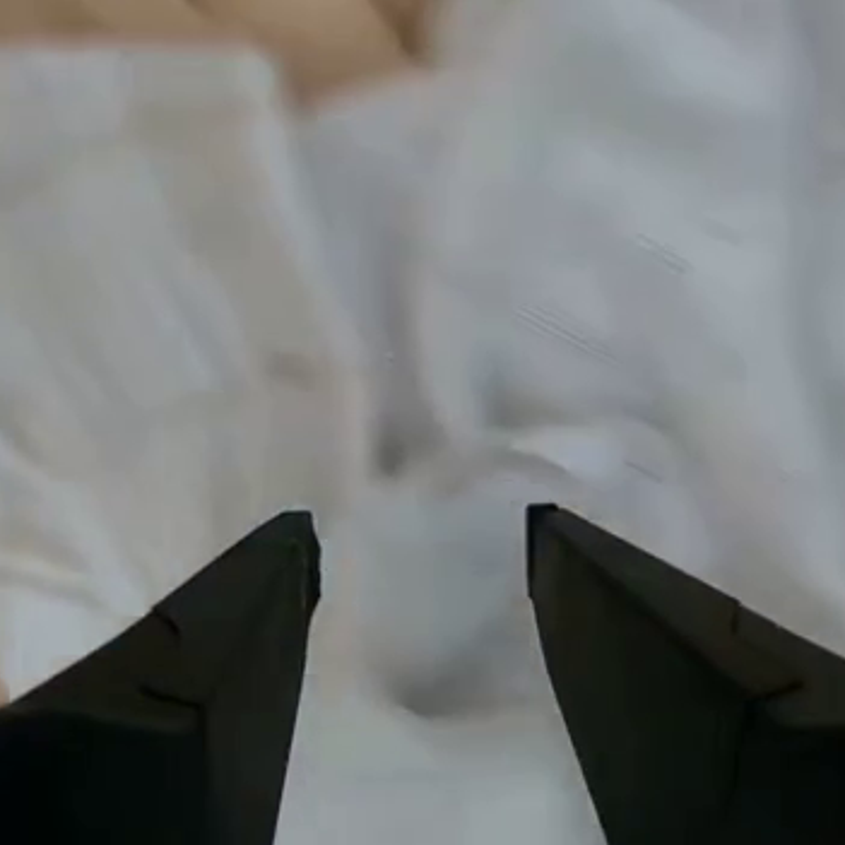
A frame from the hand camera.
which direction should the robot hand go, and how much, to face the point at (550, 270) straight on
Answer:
31 millimeters to the right and 25 millimeters up
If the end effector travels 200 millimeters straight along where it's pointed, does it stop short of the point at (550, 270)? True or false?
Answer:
false
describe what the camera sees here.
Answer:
two dark gripper fingers reach in from the bottom corners over a pale, rumpled surface. the image is quite blurry, and there's a tan patch along the top left edge.
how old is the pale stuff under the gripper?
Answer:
i can't tell its age from a photo.
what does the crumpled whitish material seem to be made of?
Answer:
it looks like soft fabric, though the blur makes it hard to be sure.
